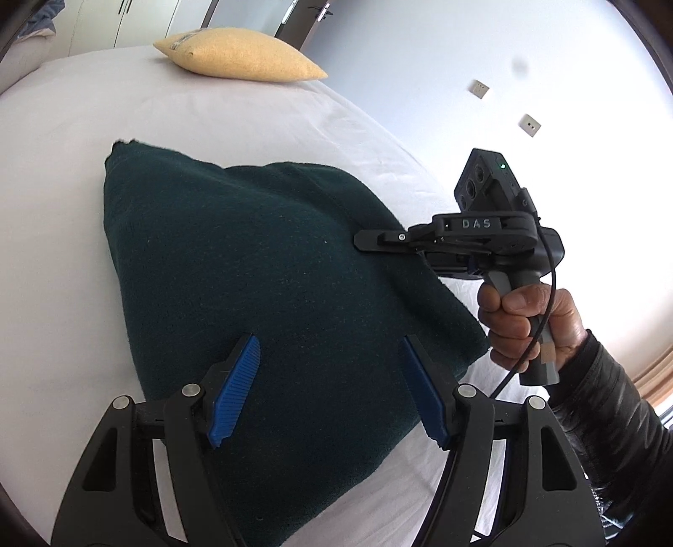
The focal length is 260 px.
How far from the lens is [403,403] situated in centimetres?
15.5

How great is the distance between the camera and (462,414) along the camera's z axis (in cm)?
6.8

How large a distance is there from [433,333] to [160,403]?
0.185 metres

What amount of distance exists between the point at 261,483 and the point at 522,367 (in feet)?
0.687

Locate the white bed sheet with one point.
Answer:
[63, 202]

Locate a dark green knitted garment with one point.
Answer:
(261,269)

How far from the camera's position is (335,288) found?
6.91 inches

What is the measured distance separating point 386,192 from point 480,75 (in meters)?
1.337

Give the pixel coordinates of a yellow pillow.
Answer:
(236, 55)

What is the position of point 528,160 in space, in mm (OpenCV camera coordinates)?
(1094, -614, 1033)

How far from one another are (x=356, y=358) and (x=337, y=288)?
48 millimetres

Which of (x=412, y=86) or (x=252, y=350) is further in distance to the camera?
(x=412, y=86)

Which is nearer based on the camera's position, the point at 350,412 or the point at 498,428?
the point at 498,428

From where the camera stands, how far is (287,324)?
155mm

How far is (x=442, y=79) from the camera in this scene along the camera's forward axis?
44.26 inches

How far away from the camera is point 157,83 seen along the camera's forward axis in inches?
15.52

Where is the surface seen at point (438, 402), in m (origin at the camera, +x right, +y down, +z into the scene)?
(0.037, 0.044, 0.074)

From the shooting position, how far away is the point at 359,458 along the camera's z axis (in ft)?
0.417

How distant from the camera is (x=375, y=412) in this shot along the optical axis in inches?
5.75

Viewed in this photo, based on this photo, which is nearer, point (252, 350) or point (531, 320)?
point (252, 350)
